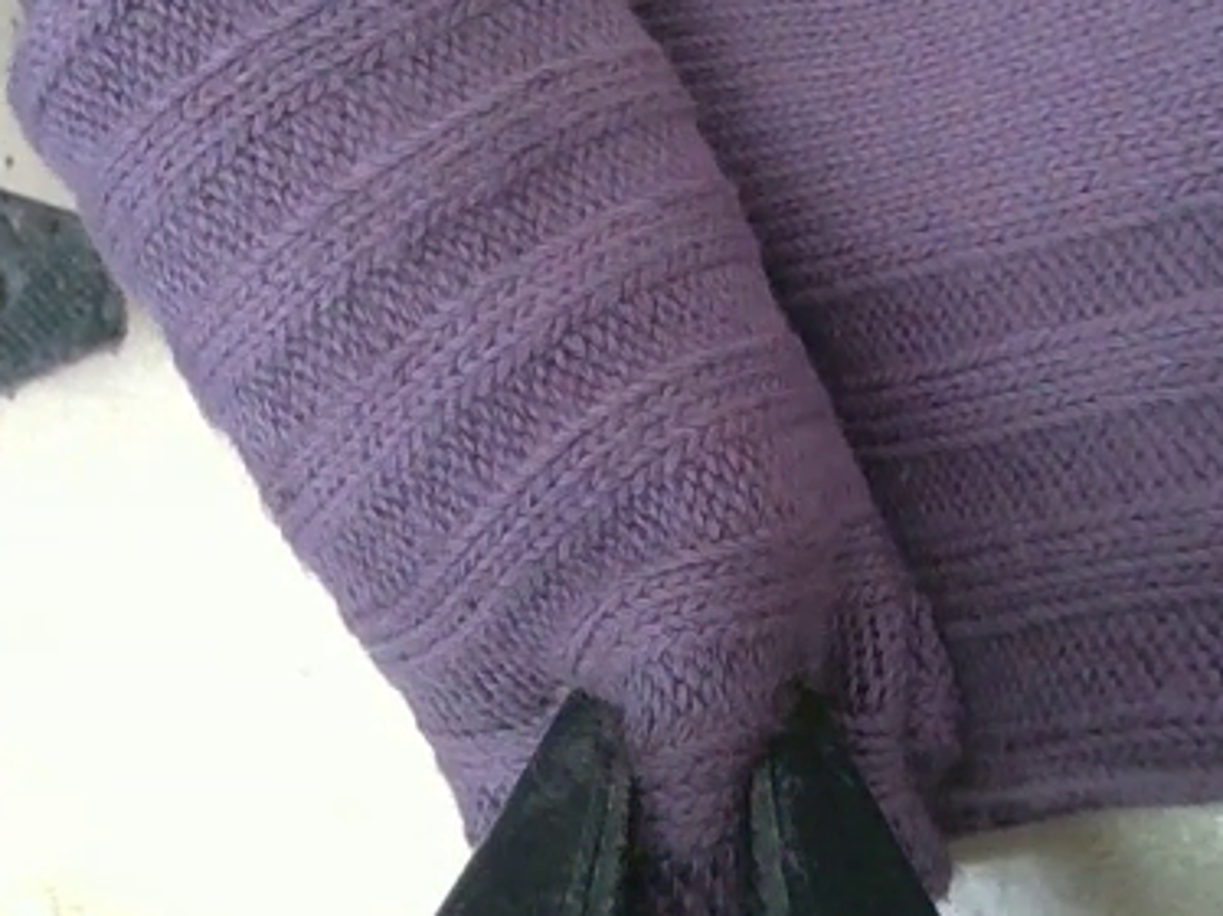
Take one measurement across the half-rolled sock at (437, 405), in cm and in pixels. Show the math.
Actual span ≈ 4.1 cm
Edge pixels: (270, 512), (743, 213)
Span in pixels = √((743 - 270)² + (512 - 213)²) = 560 px
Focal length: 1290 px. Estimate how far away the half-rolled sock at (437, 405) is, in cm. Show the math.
Distance from the camera = focal length × actual span / span in pixels = 1290 × 4.1 / 560 = 9.4 cm
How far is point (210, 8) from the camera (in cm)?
8.7
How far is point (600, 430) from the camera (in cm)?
8.5
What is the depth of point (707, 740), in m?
0.078
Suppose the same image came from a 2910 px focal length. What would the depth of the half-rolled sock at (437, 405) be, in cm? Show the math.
Distance from the camera = focal length × actual span / span in pixels = 2910 × 4.1 / 560 = 21.3 cm
